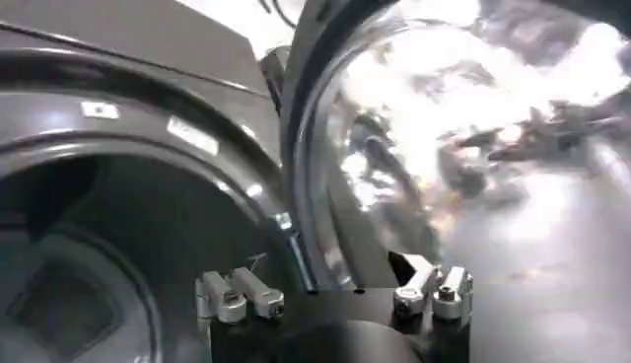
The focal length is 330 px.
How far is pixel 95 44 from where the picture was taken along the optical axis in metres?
0.34

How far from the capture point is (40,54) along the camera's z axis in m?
0.29

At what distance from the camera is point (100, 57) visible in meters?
0.34
